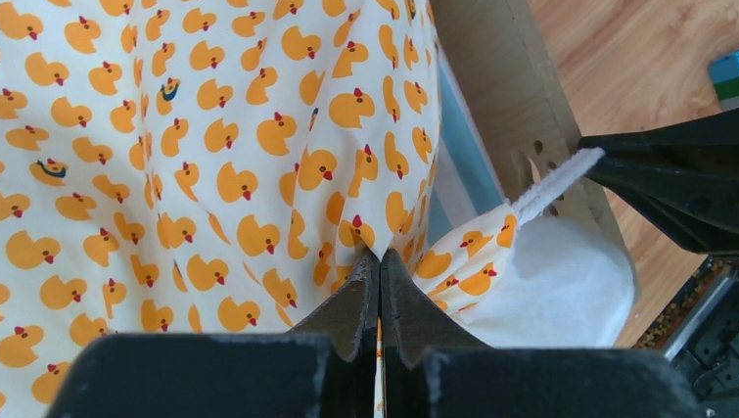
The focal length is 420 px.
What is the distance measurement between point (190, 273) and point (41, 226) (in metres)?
0.07

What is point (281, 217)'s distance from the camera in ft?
0.59

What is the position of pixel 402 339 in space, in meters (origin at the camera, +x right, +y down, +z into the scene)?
(0.006, 0.022, 0.072)

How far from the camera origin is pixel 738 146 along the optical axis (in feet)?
0.52

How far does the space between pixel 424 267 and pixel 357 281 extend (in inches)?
2.45

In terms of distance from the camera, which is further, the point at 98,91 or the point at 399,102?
the point at 98,91

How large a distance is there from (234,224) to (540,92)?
0.19 metres

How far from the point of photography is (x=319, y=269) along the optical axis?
16.2cm

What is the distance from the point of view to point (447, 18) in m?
0.29

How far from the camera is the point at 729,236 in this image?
0.18 m

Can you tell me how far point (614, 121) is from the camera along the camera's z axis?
417 millimetres

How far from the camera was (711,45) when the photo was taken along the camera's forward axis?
1.429 ft

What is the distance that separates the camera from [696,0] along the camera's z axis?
43.3cm

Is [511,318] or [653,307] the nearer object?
[511,318]

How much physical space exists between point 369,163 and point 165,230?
131 millimetres

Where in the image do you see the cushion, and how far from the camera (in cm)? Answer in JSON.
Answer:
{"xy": [158, 162], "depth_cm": 20.9}

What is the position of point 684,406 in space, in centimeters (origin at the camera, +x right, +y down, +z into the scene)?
(2.4, 1.5, 3.1)

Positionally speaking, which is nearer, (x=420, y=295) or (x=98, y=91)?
(x=420, y=295)
